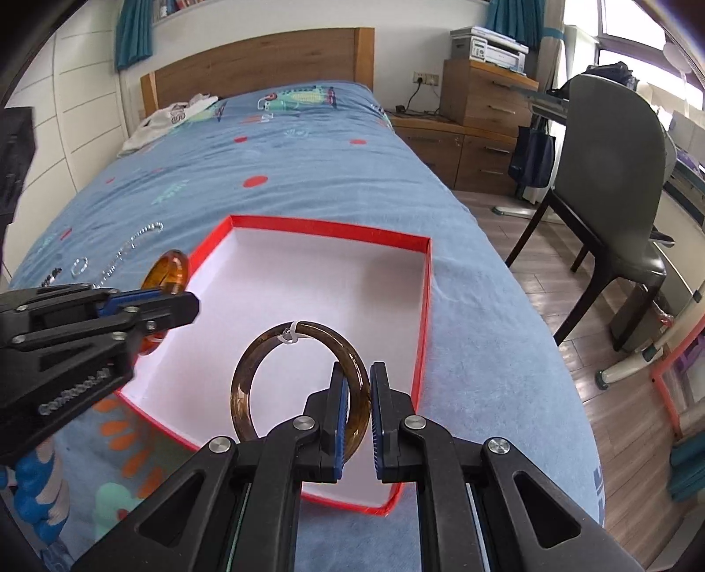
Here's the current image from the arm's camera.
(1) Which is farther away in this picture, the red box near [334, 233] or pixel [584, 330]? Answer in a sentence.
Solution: Between the red box near [334, 233] and pixel [584, 330], the one lying at greater depth is pixel [584, 330].
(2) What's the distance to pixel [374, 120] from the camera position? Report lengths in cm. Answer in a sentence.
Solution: The depth of pixel [374, 120] is 86.4 cm.
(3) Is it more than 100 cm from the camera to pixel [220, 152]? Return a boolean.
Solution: False
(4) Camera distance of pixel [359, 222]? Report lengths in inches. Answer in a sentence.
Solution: The estimated depth of pixel [359, 222] from the camera is 11.8 in.
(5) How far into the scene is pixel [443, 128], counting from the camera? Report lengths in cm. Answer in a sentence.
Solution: Pixel [443, 128] sits 120.6 cm from the camera.
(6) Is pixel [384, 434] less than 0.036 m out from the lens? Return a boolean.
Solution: False
